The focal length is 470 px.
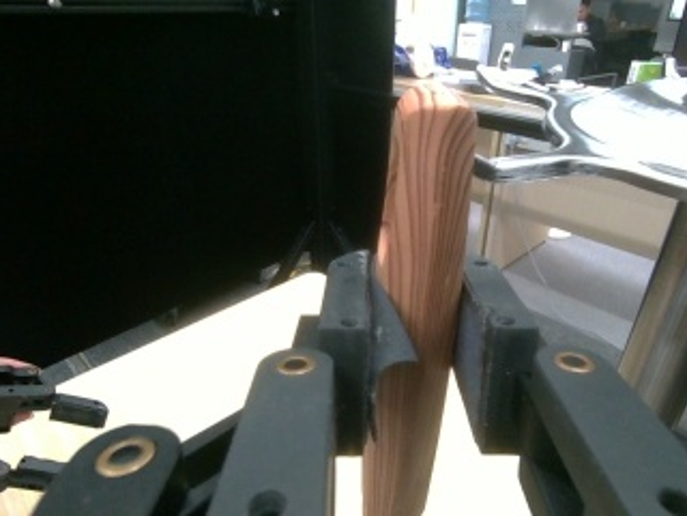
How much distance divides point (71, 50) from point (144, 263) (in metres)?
0.631

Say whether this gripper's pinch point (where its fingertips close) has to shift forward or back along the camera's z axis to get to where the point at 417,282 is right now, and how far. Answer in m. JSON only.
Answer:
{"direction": "back", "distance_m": 0.025}

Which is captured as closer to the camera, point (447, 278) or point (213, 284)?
point (447, 278)

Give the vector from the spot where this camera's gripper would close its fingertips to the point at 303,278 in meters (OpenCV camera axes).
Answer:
(-0.080, 0.026, 0.677)

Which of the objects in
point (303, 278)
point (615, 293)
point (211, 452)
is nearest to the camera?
point (211, 452)

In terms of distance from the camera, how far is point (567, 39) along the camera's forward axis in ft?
12.895

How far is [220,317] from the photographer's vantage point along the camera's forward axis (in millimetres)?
695

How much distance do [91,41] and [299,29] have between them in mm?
634

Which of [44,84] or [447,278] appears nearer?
[447,278]

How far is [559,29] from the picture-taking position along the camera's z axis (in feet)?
12.784

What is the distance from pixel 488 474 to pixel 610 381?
45.5cm

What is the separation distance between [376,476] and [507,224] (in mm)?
2026

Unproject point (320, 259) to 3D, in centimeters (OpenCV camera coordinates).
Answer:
(-9.2, 0.5, 198.2)

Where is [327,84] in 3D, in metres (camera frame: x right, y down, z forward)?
(-0.054, -0.598, 1.617)

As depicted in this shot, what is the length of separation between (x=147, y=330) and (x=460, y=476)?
59.34 inches

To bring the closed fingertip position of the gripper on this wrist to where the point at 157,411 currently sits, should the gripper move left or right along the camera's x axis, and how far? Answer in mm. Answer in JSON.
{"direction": "left", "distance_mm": 225}

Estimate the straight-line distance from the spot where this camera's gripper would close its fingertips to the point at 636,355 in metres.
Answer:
0.068

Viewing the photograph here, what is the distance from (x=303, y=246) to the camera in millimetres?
1909

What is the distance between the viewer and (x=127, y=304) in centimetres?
153.0

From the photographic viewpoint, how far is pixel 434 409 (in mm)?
96

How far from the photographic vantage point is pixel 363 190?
5.718ft

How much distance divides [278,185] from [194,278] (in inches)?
17.77

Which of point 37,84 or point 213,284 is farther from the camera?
point 213,284

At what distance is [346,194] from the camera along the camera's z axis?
1811 millimetres

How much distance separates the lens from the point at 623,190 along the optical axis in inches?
58.12

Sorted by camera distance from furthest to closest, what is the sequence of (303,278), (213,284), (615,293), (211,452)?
(615,293) → (213,284) → (303,278) → (211,452)

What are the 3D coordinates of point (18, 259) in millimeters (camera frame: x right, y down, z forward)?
(-856, 3, 1262)
